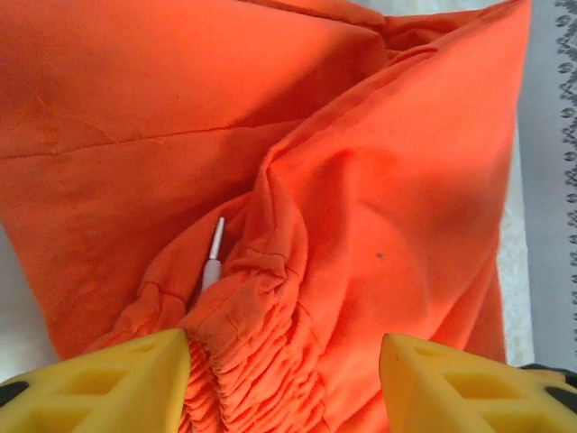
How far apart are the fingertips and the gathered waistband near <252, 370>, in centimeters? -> About 1.1 cm.
